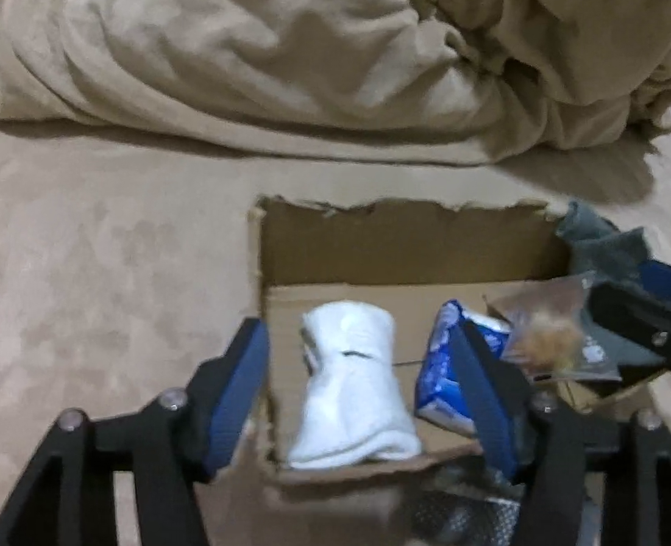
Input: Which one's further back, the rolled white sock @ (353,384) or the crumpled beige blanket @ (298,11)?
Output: the crumpled beige blanket
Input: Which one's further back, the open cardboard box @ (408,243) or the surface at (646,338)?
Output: the open cardboard box @ (408,243)
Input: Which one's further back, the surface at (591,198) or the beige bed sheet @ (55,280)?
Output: the surface at (591,198)
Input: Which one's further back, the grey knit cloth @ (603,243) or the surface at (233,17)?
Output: the surface at (233,17)
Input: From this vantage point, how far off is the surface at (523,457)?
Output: about 6.6 cm
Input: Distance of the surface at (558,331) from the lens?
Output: about 17.2 cm
